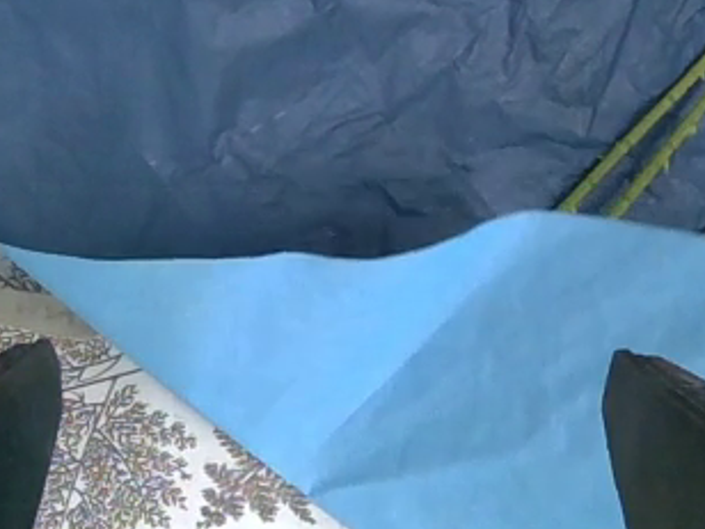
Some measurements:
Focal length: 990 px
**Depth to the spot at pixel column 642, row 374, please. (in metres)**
Somewhere near 0.135 metres.

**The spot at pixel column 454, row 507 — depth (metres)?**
It's 0.339 metres away.

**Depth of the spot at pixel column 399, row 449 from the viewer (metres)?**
Its depth is about 0.329 metres.

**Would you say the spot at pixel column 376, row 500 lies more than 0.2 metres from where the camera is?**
yes

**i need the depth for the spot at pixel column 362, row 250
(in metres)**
I'd estimate 0.345 metres.

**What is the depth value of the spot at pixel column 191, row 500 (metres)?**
Approximately 0.324 metres.

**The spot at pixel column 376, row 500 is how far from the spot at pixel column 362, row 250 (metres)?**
About 0.085 metres, straight-line.

